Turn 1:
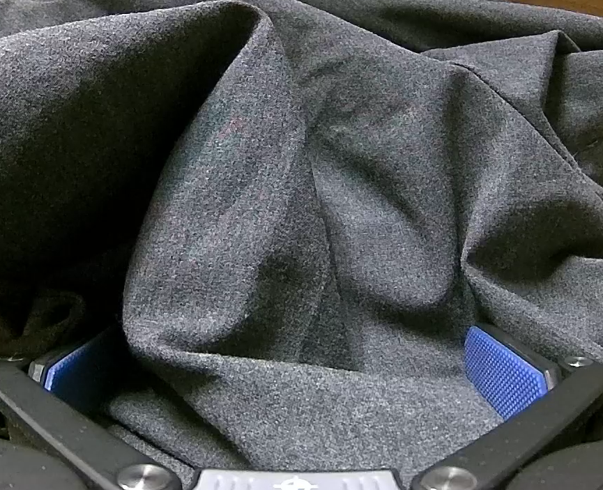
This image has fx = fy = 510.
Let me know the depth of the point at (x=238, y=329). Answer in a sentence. The point at (x=238, y=329) is at a depth of 0.108 metres.
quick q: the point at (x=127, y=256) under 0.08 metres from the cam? no
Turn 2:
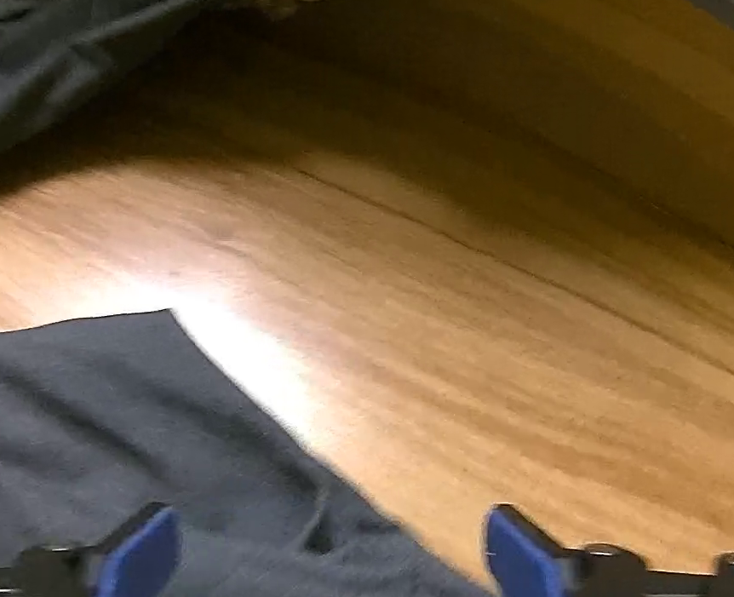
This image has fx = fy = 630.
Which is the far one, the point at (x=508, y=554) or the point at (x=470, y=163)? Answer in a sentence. Looking at the point at (x=508, y=554) and the point at (x=470, y=163), the one further back is the point at (x=470, y=163).
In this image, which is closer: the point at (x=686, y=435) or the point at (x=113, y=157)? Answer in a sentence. Weighing the point at (x=686, y=435) against the point at (x=113, y=157) for camera distance, the nearer is the point at (x=686, y=435).
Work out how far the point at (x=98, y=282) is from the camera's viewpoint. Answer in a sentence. Looking through the camera, the point at (x=98, y=282) is about 0.273 metres away.
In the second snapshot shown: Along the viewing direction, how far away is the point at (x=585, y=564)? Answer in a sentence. Looking through the camera, the point at (x=585, y=564) is about 0.091 metres away.
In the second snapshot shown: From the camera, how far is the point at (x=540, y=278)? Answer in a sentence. Measured from the camera, the point at (x=540, y=278) is 0.287 metres away.
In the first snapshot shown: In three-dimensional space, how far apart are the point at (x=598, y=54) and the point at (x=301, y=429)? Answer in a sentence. The actual distance between the point at (x=598, y=54) and the point at (x=301, y=429) is close to 0.155 metres.
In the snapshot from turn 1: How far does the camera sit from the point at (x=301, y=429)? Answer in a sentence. The distance between the lens and the point at (x=301, y=429) is 0.087 metres.
